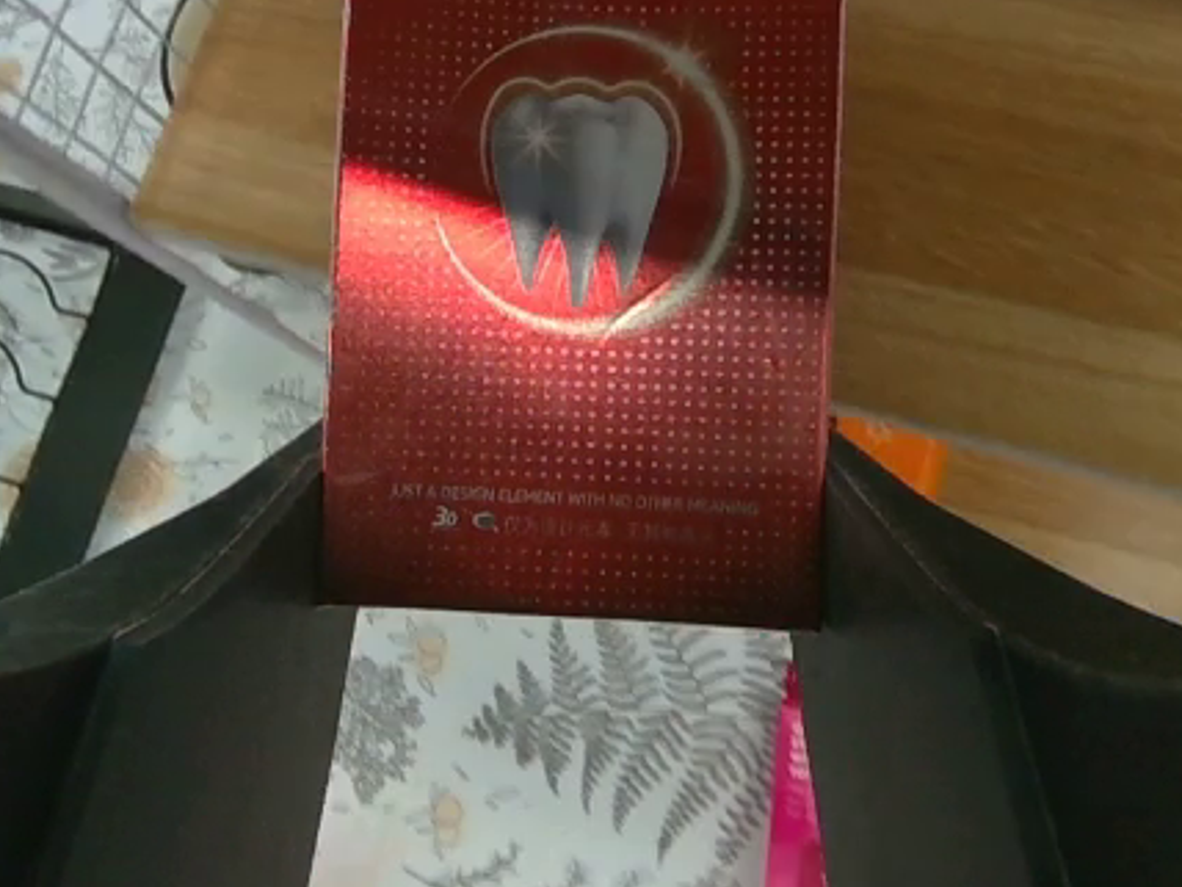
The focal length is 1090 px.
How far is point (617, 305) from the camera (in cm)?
11.8
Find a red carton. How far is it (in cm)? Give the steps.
Position in the image: (578, 421)
Edges: (345, 102), (838, 125)
Size in pixels = √((838 − 345)² + (125 − 102)²) = 494 px
Actual size ≈ 5.4 cm
Depth = focal length × actual size ÷ size in pixels = 1090 × 5.4 ÷ 494 = 11.9 cm
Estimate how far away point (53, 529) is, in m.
0.39
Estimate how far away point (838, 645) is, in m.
0.11
